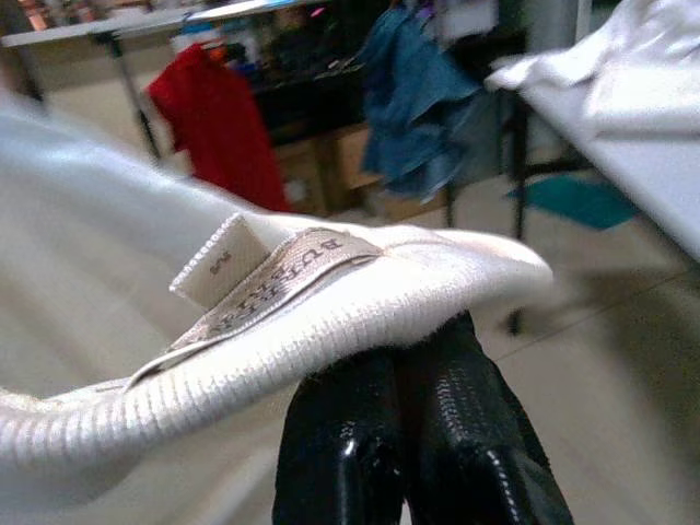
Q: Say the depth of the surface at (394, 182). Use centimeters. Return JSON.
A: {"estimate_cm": 103}
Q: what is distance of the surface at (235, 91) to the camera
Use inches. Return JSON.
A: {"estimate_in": 36}
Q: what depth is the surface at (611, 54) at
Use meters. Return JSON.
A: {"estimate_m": 0.54}
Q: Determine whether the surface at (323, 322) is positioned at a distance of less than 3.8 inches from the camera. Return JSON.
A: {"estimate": true}
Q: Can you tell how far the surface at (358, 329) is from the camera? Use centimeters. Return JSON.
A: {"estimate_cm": 6}
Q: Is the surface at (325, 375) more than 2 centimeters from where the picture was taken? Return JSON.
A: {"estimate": true}
